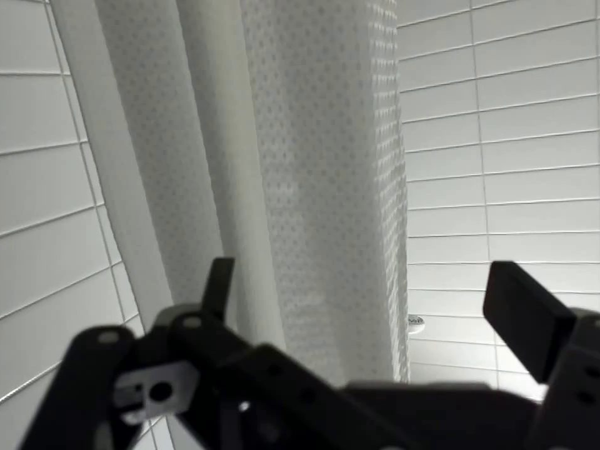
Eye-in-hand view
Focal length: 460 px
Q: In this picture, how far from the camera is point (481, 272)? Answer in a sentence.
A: It's 123.3 cm away.
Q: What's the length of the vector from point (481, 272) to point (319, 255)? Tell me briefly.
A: About 106.1 cm.
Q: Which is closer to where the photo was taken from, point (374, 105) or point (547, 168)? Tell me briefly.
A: Looks like point (374, 105).
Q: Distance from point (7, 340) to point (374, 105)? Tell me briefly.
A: Roughly 40.5 cm in a straight line.
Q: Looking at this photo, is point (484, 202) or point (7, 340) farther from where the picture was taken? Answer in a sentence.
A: Point (484, 202) is deeper.
